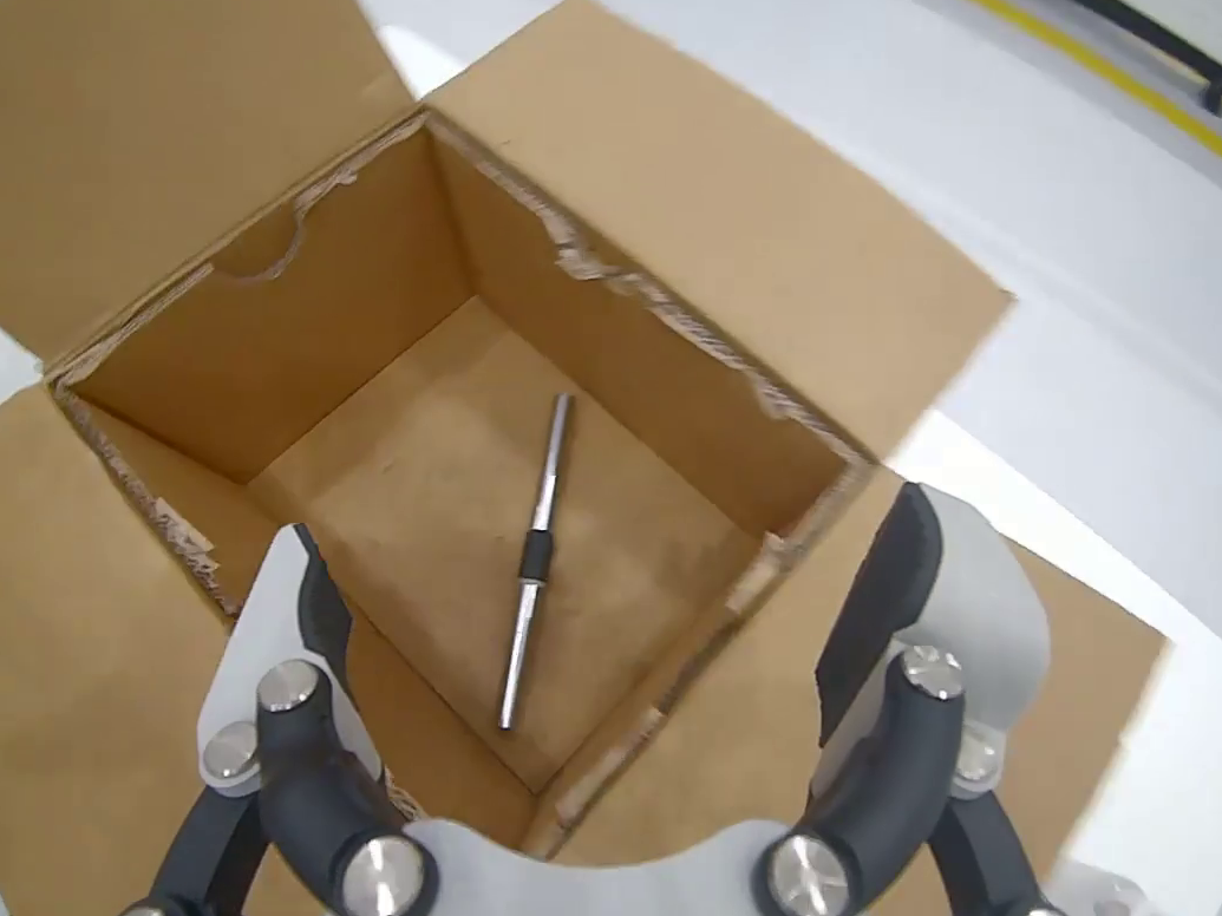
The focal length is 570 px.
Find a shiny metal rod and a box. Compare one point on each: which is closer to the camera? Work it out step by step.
Shiny metal rod: at (537, 555), depth ≈ 36.7 cm
Box: at (291, 290), depth ≈ 32.1 cm
Compare the depths: 32.1 < 36.7
Closer to the camera: box
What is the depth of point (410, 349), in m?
0.42
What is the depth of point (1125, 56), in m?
1.48
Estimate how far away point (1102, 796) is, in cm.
35.9
